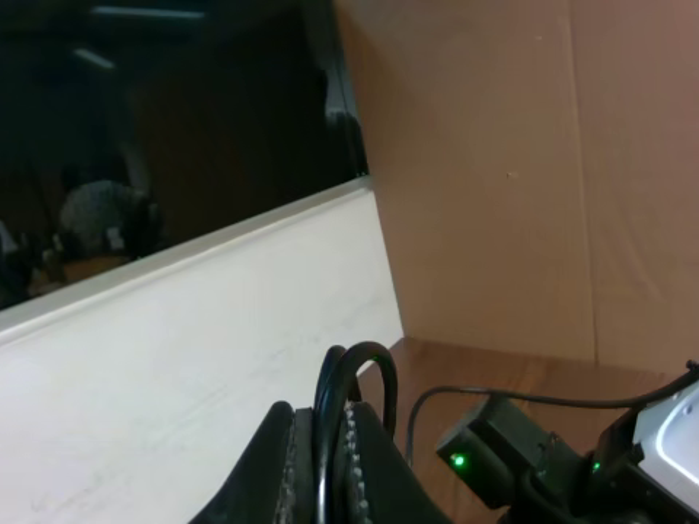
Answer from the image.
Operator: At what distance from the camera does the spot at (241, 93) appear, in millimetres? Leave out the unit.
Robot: 922
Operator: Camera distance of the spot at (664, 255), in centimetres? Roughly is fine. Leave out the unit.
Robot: 77
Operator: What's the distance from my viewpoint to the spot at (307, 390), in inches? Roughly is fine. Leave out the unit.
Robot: 35
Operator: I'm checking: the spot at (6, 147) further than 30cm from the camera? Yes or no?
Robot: Yes.
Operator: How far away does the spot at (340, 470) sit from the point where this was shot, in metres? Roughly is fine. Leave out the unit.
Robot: 0.08
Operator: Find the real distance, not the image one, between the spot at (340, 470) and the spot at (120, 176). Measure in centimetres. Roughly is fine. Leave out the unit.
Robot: 77
